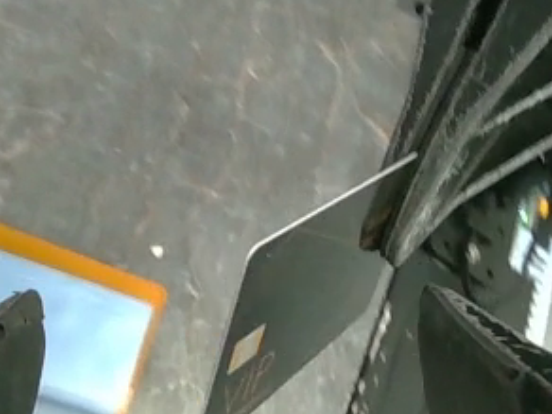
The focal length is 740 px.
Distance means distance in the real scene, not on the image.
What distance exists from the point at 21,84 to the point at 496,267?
0.356 metres

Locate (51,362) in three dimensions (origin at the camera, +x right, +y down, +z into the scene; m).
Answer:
(-0.115, 0.080, 0.375)

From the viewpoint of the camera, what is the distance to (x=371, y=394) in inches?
18.59

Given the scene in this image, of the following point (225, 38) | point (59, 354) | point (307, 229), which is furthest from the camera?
point (225, 38)

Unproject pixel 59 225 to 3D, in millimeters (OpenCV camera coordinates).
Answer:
(-125, 11, 420)

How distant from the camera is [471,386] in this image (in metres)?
0.114

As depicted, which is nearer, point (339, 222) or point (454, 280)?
point (339, 222)

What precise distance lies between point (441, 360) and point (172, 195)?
345mm

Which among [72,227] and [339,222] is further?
[72,227]

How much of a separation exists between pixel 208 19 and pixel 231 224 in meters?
0.156

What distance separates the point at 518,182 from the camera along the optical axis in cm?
56.4

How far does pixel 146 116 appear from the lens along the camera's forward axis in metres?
0.474

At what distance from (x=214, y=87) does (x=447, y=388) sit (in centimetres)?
40.4

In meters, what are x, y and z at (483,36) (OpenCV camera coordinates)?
(0.052, -0.043, 0.188)

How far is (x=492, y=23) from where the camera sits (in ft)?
0.606

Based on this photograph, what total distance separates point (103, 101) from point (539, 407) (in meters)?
0.410

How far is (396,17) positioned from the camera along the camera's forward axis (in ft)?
2.049

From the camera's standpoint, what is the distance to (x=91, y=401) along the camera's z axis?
37.9 centimetres

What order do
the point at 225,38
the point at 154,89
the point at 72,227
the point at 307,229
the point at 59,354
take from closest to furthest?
the point at 307,229, the point at 59,354, the point at 72,227, the point at 154,89, the point at 225,38

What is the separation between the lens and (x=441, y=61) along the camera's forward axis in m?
0.188

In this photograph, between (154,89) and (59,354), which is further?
(154,89)

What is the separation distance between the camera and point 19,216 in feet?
1.348

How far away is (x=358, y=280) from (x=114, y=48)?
33.4 cm
